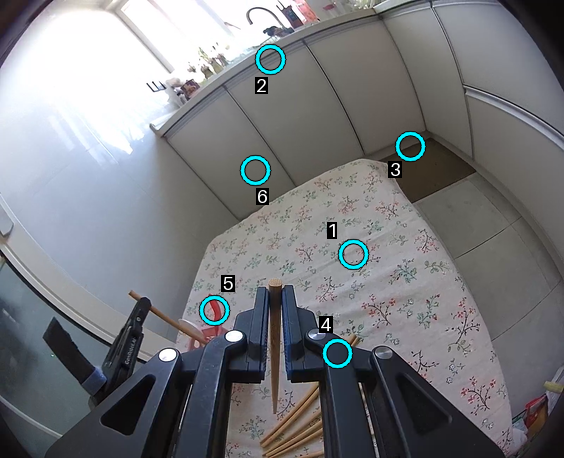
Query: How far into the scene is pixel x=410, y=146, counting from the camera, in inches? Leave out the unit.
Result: 37.2
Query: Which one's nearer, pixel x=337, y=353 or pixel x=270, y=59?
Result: pixel x=337, y=353
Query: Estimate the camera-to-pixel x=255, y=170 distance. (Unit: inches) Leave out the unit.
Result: 42.0
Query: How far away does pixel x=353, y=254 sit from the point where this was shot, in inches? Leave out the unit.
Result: 15.6
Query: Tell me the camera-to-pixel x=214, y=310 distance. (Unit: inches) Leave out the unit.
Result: 11.9
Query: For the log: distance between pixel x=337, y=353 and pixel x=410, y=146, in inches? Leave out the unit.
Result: 49.8
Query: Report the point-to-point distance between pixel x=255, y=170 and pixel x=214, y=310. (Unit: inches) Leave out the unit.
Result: 35.0
